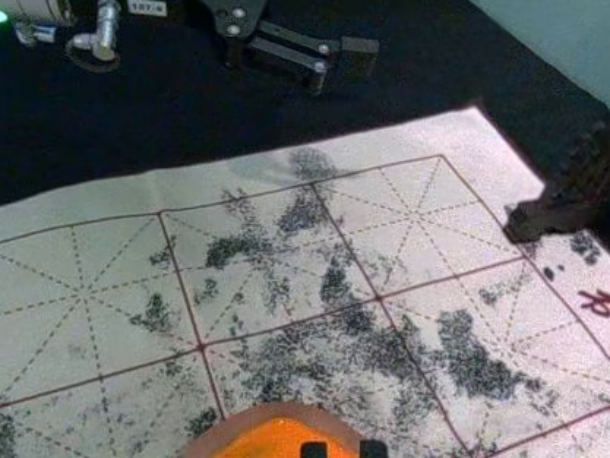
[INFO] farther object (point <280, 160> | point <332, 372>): point <280, 160>
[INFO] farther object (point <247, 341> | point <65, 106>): point <65, 106>
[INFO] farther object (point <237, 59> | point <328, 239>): point <328, 239>
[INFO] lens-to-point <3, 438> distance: 25 centimetres
